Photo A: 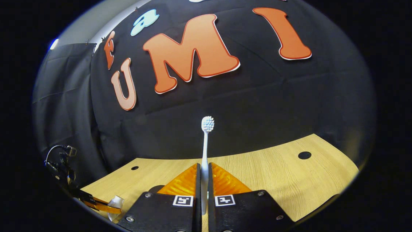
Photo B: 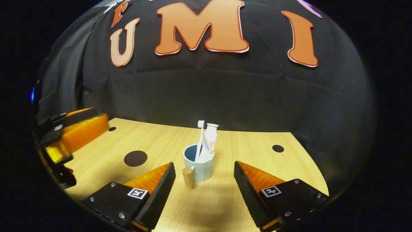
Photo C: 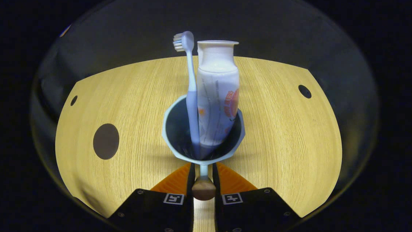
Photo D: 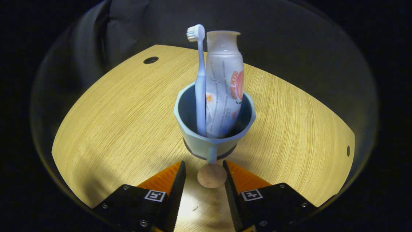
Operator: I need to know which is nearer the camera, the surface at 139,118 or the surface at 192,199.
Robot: Of the surface at 139,118 and the surface at 192,199, the lower depth value goes to the surface at 192,199.
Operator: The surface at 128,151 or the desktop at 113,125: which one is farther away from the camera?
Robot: Of the surface at 128,151 and the desktop at 113,125, the one with the larger depth is the desktop at 113,125.
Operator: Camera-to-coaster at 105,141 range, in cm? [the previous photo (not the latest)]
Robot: In camera coordinates, the coaster at 105,141 has a depth of 18 centimetres.
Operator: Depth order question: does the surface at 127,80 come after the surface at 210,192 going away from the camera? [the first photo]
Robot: yep
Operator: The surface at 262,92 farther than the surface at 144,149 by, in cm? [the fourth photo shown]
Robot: Subtracting the depth of the surface at 144,149 from that of the surface at 262,92 gives 9 centimetres.
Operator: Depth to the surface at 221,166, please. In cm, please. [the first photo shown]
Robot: From the lens, the surface at 221,166 is about 44 centimetres away.
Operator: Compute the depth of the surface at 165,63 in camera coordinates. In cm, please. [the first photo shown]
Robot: The photo places the surface at 165,63 at a depth of 41 centimetres.
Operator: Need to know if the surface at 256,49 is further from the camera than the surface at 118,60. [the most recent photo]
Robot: nope
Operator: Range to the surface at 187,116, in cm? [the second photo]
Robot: Seen from the camera, the surface at 187,116 lies at a depth of 54 centimetres.
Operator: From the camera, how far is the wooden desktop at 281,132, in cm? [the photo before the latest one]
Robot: The wooden desktop at 281,132 appears at a camera distance of 20 centimetres.
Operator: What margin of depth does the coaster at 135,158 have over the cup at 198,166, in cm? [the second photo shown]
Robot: Measured from the camera, the coaster at 135,158 sits behind the cup at 198,166 by 9 centimetres.
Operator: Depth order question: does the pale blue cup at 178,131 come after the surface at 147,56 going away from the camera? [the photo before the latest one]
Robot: nope
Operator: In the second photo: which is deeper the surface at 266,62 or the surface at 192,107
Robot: Of the surface at 266,62 and the surface at 192,107, the camera is farther from the surface at 192,107.
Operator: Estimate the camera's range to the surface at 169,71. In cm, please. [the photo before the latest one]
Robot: The range from the camera to the surface at 169,71 is 29 centimetres.
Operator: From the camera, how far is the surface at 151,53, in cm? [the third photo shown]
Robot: The depth of the surface at 151,53 is 29 centimetres.
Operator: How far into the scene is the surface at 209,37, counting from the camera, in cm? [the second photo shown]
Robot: Seen from the camera, the surface at 209,37 lies at a depth of 32 centimetres.
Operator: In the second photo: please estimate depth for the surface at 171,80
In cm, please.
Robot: The surface at 171,80 sits 45 centimetres from the camera.
